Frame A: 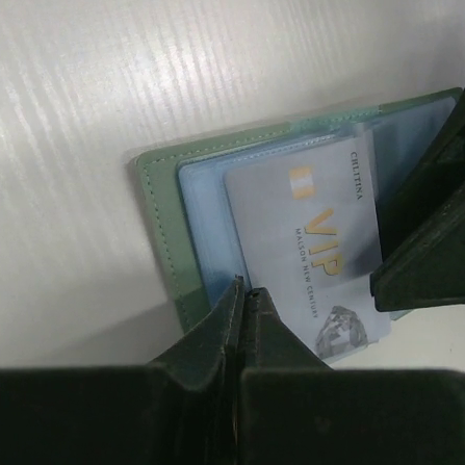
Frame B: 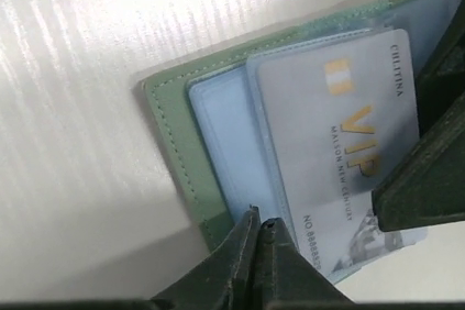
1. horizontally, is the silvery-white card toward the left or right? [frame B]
right
